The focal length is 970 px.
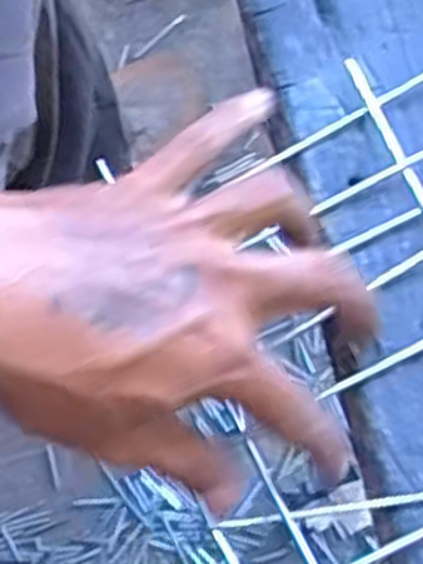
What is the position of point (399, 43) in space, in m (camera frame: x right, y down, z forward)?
(0.084, -0.107, 0.434)

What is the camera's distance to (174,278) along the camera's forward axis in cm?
30.4

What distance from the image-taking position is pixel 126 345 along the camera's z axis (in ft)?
0.940

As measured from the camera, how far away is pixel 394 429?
0.390 m

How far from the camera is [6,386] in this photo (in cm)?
28.1

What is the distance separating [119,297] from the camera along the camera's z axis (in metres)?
0.287

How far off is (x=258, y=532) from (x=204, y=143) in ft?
1.629

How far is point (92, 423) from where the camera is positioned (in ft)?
1.002

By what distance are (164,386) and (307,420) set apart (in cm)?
6.8

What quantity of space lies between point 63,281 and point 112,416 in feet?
0.164

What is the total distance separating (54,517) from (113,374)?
503mm

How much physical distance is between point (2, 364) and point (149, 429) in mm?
67

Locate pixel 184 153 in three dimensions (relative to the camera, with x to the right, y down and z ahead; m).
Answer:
(-0.009, -0.045, 0.339)

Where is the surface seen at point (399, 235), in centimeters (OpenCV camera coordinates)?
(7.7, -2.0, 40.6)

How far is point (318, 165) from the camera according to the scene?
41.5 cm

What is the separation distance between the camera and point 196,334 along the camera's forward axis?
30.0 cm

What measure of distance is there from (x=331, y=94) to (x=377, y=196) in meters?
0.049

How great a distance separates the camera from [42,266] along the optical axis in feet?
0.911
